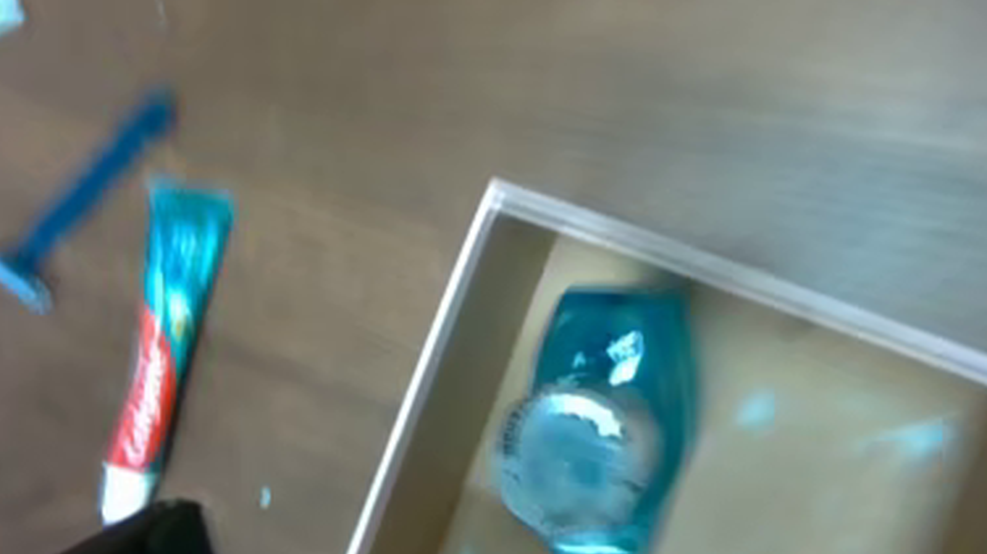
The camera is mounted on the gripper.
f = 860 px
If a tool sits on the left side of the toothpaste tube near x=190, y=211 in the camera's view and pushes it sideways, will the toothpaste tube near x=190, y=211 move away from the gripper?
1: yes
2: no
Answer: 2: no
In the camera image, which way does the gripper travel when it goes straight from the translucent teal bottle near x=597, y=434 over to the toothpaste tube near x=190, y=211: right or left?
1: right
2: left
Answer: 2: left
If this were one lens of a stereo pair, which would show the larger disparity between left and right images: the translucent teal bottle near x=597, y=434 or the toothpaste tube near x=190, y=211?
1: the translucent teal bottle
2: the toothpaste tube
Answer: 1: the translucent teal bottle
